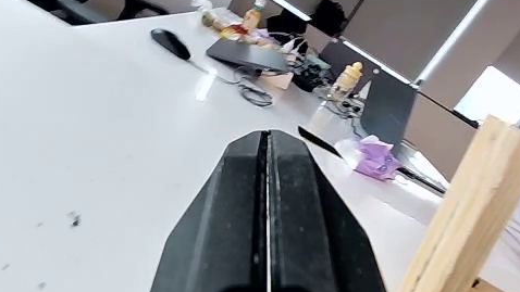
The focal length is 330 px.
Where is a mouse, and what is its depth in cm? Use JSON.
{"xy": [165, 37], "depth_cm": 74.6}
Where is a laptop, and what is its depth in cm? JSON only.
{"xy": [231, 52], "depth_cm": 98.2}
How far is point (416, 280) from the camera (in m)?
0.219
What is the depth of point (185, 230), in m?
0.064
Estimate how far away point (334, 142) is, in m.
0.857
